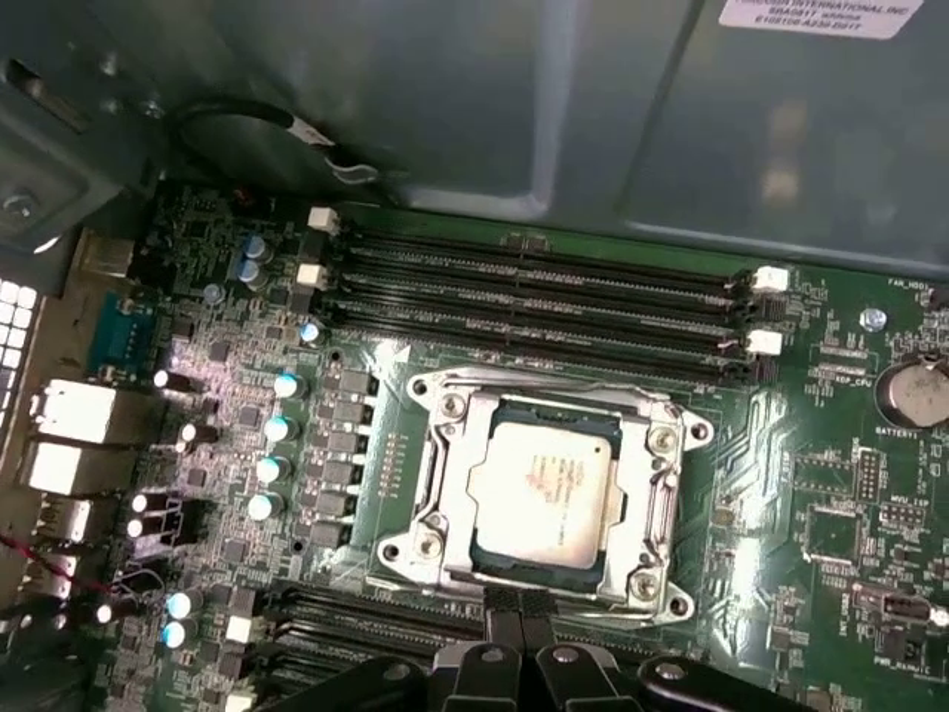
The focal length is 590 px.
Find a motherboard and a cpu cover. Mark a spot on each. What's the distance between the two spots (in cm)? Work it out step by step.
Motherboard: pixel (831, 490), depth ≈ 18.8 cm
Cpu cover: pixel (659, 472), depth ≈ 18.7 cm
Offset in the image plane ≈ 5.7 cm
Depth offset = 18.8 − 18.7 = 0.1 cm
Distance = √(offset in the image plane² + depth offset²) = √(5.7² + 0.1²) = 5.7 cm
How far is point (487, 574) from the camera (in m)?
0.19
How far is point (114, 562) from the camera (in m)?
0.20
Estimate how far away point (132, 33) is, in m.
0.14
